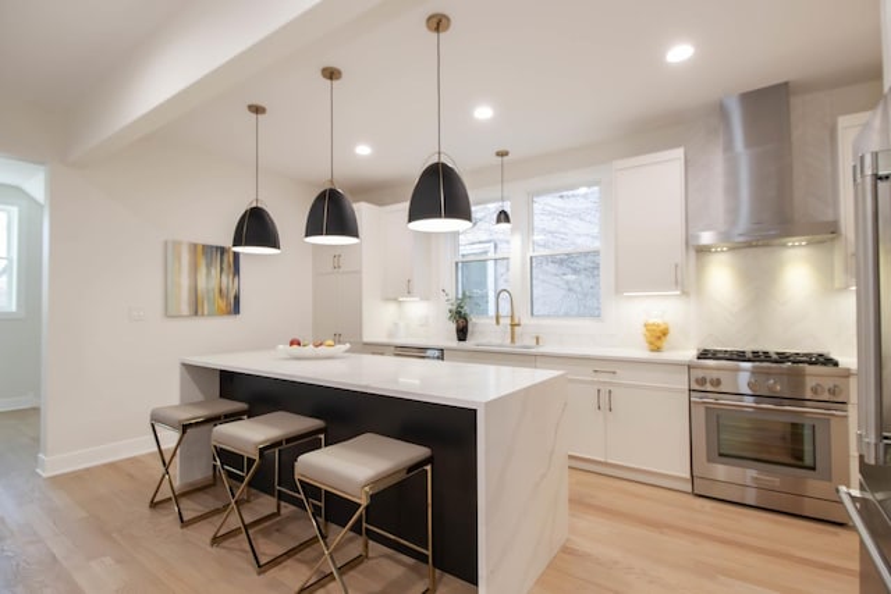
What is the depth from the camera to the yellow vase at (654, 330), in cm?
346.1
